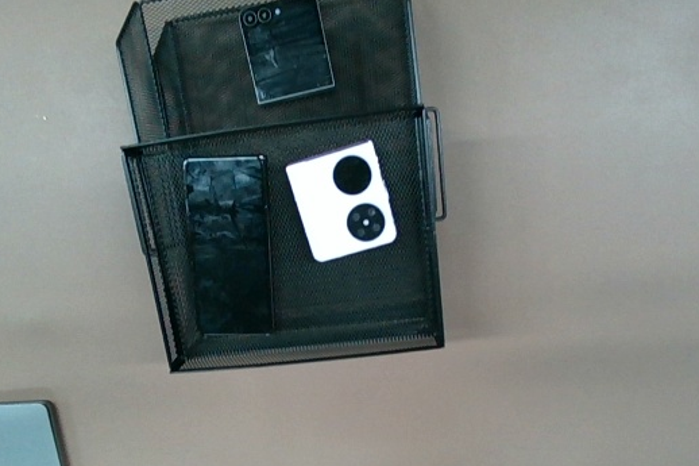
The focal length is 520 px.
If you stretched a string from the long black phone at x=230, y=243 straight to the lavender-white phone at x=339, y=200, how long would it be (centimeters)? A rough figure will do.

Around 10 cm.

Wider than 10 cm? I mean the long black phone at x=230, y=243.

No.

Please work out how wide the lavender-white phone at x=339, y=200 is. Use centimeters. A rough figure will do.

It's about 7 cm across.

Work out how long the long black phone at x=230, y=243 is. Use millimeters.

Estimated 154 mm.

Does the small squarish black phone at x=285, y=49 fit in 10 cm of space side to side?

Yes.

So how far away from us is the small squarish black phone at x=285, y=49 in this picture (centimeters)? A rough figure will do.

It's about 47 cm away.

